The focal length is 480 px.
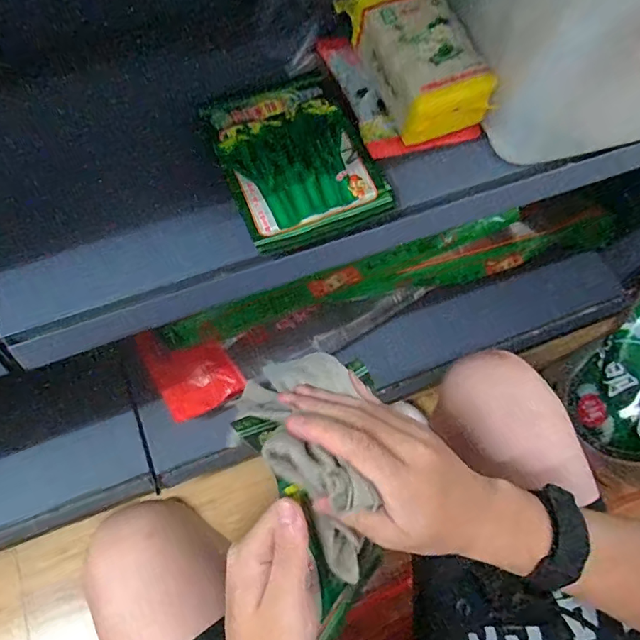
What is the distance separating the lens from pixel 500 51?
0.45 meters

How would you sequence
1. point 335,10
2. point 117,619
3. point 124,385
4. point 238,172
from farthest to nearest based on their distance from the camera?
point 124,385 → point 335,10 → point 238,172 → point 117,619

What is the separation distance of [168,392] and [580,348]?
0.89 meters

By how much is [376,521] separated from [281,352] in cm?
51.2

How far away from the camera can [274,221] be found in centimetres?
43.2

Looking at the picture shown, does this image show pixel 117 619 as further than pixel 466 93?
No

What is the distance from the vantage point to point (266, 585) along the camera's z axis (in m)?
0.25

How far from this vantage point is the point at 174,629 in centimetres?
35.6

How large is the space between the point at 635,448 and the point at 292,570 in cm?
62.5

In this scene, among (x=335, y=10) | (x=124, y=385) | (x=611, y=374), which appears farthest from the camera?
(x=124, y=385)

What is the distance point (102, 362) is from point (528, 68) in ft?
2.30

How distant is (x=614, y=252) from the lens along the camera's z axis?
0.89 meters

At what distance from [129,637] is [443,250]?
66.7 centimetres

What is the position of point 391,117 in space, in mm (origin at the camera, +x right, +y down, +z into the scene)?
(67, -193, 483)

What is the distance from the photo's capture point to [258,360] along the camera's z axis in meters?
0.76

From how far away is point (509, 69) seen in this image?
0.45 m

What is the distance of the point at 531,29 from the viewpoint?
41.7 cm

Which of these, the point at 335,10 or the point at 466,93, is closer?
the point at 466,93

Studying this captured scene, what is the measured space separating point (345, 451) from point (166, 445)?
57.4 centimetres

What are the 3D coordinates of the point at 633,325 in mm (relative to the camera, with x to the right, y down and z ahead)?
(435, 10, 695)

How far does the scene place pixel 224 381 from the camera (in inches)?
29.25

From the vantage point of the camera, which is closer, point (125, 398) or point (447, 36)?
point (447, 36)

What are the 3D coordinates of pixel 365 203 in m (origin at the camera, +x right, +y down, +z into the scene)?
(0.039, -0.103, 0.443)
